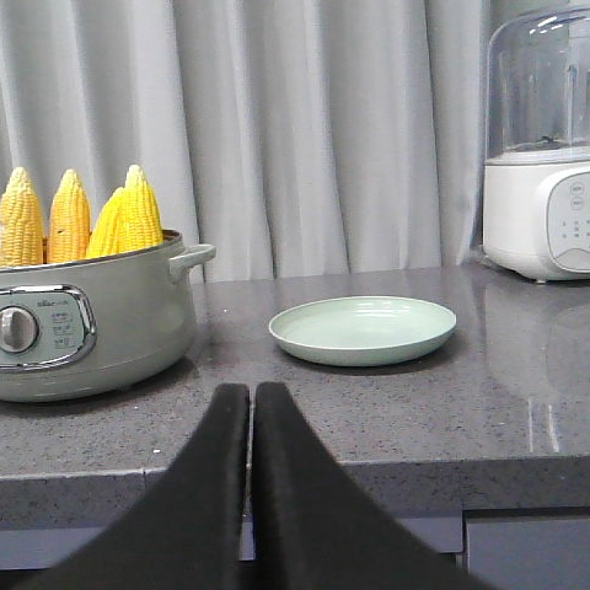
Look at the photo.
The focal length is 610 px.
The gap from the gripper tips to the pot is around 44.1 cm.
